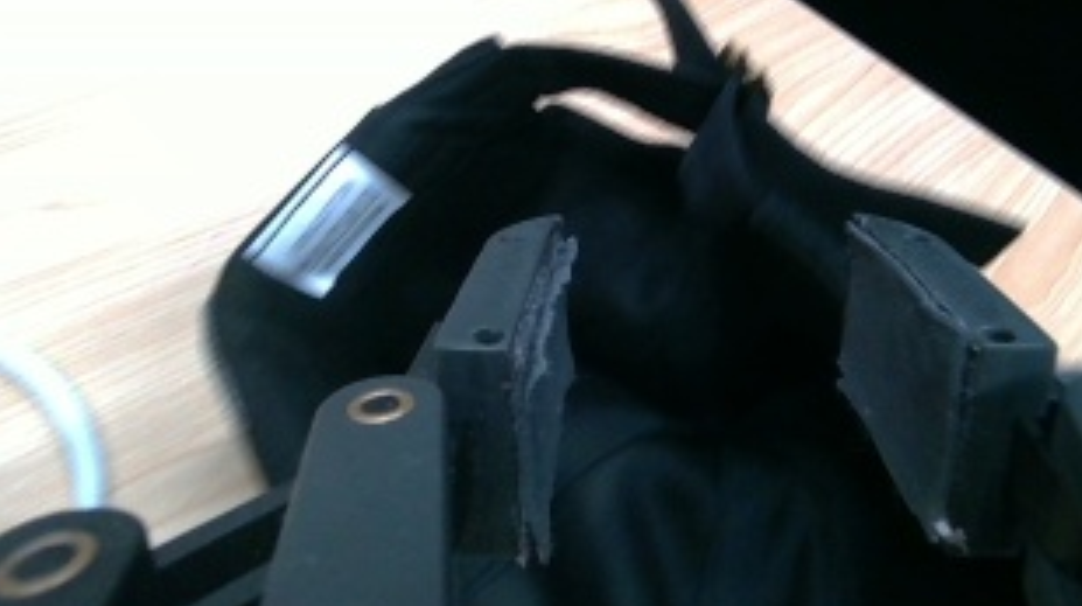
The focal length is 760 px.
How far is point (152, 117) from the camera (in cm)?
26.1
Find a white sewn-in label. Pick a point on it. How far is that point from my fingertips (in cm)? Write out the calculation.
Where the fingertips would meet: at (695, 278), depth ≈ 11.2 cm
White sewn-in label: at (327, 222), depth ≈ 17.0 cm
Forward = object depth - fingertip depth = 17.0 - 11.2 = 5.8 cm
Right of the fingertips ≈ -7.7 cm
Down from the fingertips ≈ -0.9 cm
Distance = sqrt(forward^2 + right^2 + down^2) = sqrt(5.8^2 + (-7.7)^2 + (-0.9)^2) = 9.7 cm
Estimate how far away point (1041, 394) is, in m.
0.070
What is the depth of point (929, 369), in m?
0.078
